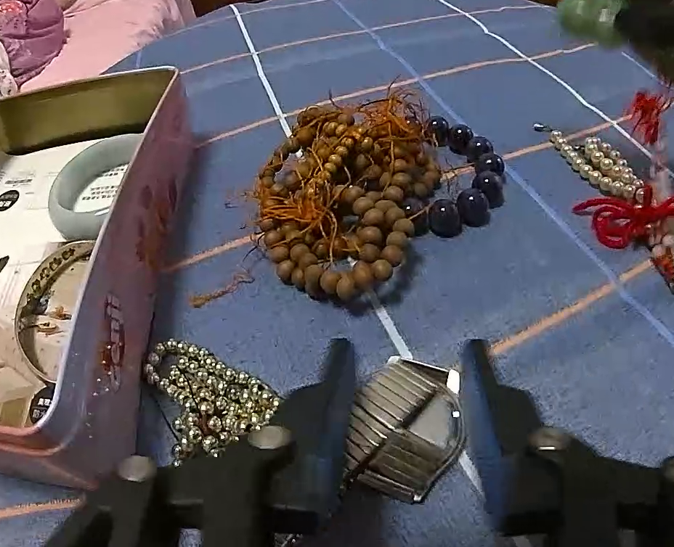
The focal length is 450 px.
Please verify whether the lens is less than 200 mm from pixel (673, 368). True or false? true
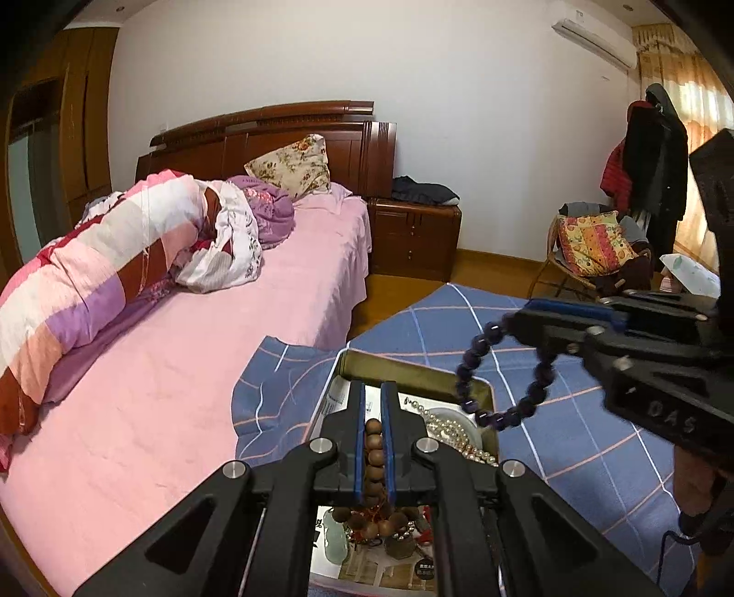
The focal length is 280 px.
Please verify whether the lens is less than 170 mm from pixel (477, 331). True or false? false
